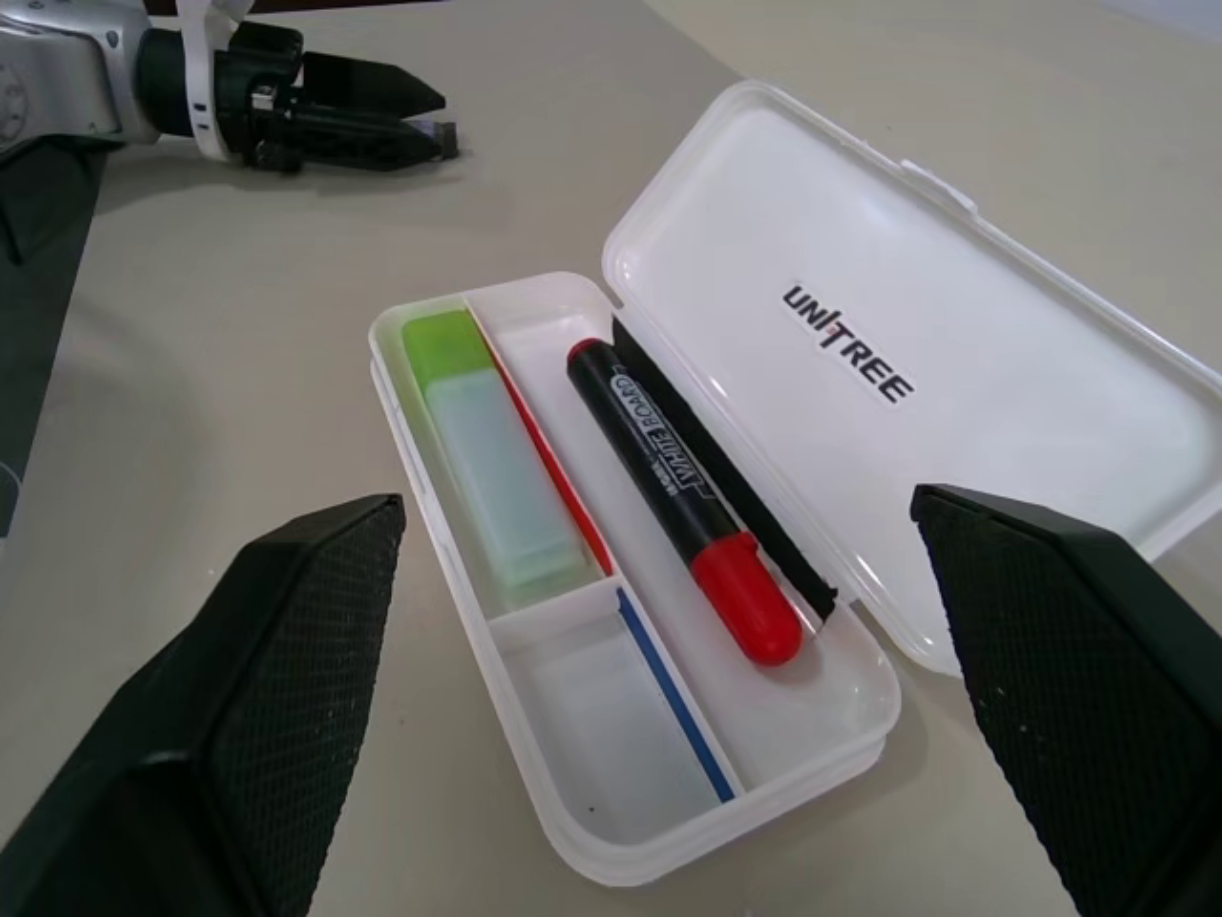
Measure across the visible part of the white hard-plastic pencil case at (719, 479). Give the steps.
Real size ≈ 16.9 cm
Opposite edges: (469, 642), (1050, 266)
Apparent size = √((1050 − 469)² + (642 − 266)²) = 692 px
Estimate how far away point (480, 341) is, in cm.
25.8
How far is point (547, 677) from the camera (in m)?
0.194
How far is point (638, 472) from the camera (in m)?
0.229
